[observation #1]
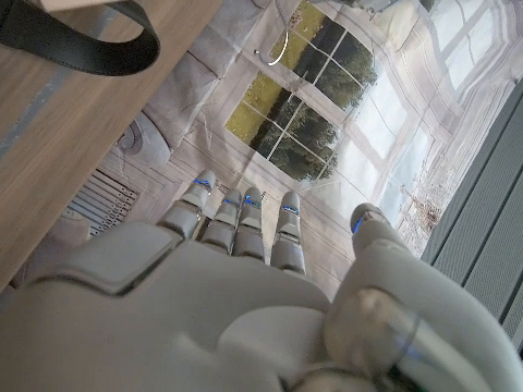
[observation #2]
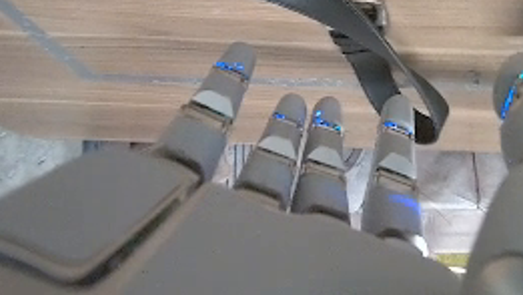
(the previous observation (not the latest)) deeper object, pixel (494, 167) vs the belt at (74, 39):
pixel (494, 167)
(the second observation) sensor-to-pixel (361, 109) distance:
0.547 metres
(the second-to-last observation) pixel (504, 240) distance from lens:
1.219 metres
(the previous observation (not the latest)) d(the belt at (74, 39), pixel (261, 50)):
0.428 metres
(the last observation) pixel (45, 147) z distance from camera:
0.850 metres
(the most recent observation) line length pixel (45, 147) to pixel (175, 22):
0.544 metres
